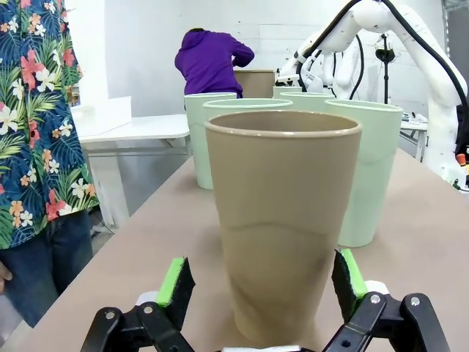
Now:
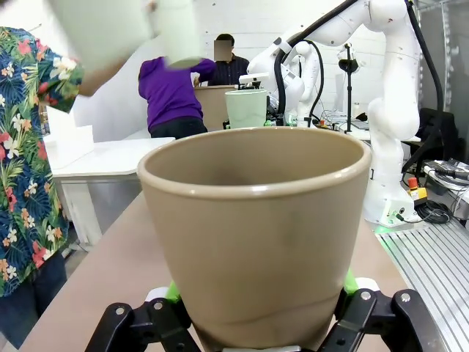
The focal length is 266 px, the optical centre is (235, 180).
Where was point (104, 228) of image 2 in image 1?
[132, 210]
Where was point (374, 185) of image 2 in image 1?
[431, 152]
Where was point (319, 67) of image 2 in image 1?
[359, 53]
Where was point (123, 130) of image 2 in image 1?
[155, 112]
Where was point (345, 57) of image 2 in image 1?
[382, 47]
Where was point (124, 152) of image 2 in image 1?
[165, 122]
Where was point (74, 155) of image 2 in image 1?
[111, 124]
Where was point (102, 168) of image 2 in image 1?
[145, 133]
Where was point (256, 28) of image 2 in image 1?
[288, 20]
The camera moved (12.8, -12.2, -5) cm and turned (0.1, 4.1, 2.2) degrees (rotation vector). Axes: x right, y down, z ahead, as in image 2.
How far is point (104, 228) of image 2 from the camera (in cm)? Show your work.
Match in image 1: (132, 210)
Lens distortion: too large to triangulate
Depth ≈ 204.7 cm
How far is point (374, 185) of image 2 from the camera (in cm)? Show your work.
Match in image 1: (431, 152)
Lens distortion: too large to triangulate
Depth ≈ 77.8 cm
